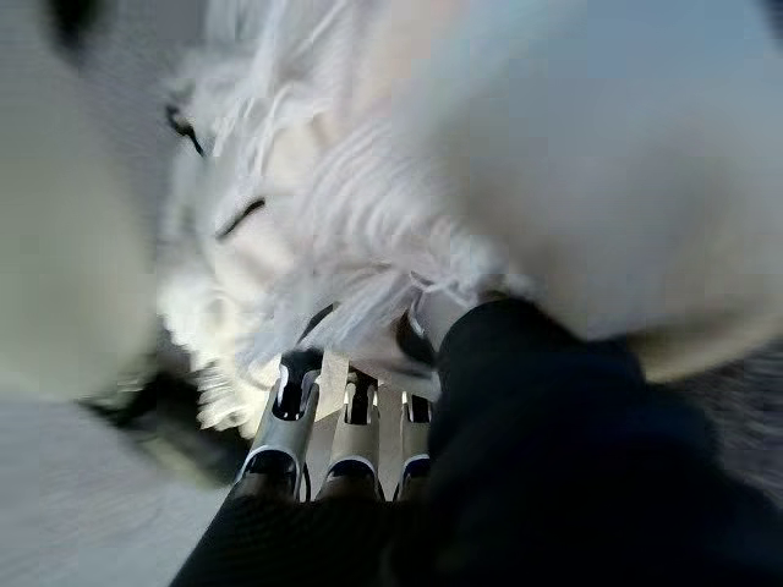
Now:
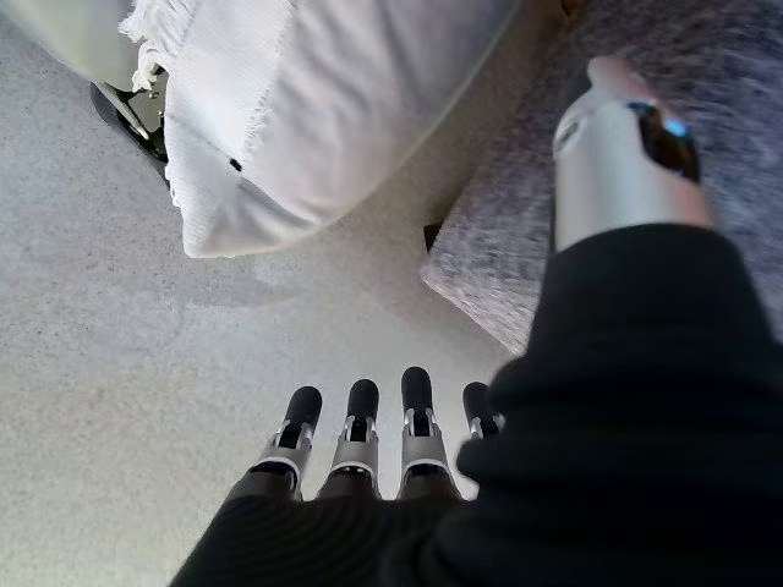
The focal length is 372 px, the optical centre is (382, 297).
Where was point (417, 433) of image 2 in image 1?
on the gripper
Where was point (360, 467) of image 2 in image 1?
on the gripper
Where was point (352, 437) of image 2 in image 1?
on the gripper
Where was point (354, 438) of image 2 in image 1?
on the gripper
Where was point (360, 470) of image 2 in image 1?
on the gripper
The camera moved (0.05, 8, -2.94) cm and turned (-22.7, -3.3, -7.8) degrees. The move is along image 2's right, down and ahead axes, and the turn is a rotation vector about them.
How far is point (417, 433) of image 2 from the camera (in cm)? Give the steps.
Match in image 1: it moves with the camera, so can't triangulate
Depth ≈ 11.1 cm
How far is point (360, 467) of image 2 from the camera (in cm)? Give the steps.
Match in image 1: it moves with the camera, so can't triangulate
Depth ≈ 10.0 cm
